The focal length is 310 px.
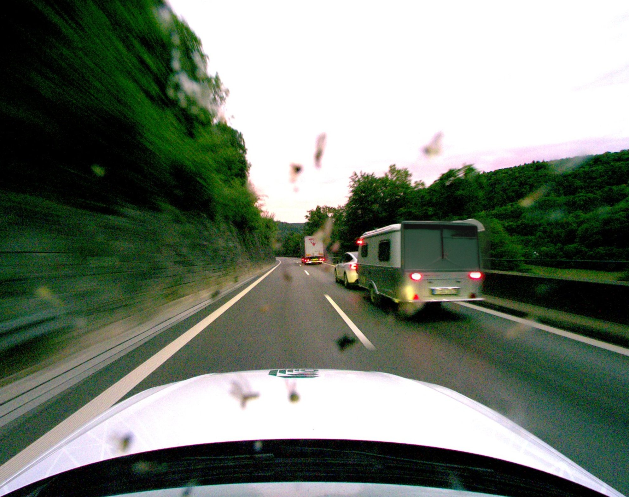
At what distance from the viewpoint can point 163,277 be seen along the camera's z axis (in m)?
8.56

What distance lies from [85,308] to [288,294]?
7.52 metres

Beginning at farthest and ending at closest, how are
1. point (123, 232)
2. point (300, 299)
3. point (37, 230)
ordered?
1. point (300, 299)
2. point (123, 232)
3. point (37, 230)

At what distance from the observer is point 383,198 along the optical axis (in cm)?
6354

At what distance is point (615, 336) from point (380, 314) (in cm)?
401

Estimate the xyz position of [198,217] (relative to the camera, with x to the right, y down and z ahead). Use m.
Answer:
(-5.70, -1.47, 14.48)

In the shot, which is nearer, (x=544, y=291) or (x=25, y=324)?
(x=25, y=324)

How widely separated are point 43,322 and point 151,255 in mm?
4330

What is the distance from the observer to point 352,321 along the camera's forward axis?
693 cm

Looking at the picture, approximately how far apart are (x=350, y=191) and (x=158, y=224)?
61.6 m

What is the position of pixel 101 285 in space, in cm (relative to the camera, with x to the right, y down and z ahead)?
(-422, 72, 572)

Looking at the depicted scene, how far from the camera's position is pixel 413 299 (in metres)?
6.19

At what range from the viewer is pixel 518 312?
24.1ft

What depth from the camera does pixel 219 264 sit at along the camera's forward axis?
15547mm

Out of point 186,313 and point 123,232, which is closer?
point 123,232

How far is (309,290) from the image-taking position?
13151 millimetres

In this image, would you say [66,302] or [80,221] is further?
[80,221]

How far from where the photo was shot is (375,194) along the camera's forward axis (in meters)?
65.3

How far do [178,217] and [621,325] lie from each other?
486 inches

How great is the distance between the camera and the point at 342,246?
68560 mm

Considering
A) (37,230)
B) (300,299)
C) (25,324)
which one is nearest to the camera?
(25,324)

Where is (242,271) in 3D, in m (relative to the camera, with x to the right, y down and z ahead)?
(-5.19, 1.65, 21.39)

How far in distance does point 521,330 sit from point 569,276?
7.81 feet
